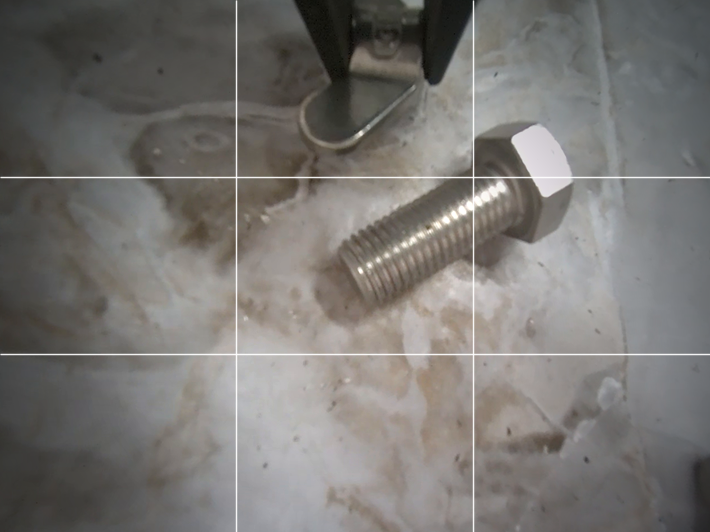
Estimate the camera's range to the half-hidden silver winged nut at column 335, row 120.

Looks like 3.4 inches.

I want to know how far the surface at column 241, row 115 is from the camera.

The camera is 3.7 inches from the surface at column 241, row 115.

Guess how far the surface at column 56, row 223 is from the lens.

Looks like 3.2 inches.

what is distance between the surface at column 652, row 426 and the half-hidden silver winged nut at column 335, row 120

The distance is about 4.3 inches.

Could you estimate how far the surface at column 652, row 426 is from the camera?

Estimated at 3.6 inches.

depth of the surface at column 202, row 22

3.8 inches, roughly.

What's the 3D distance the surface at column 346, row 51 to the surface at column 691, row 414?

I get 4.9 inches.

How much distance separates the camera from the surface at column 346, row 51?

The camera is 3.3 inches from the surface at column 346, row 51.

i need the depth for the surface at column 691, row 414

3.7 inches.

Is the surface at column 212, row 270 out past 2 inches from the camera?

yes

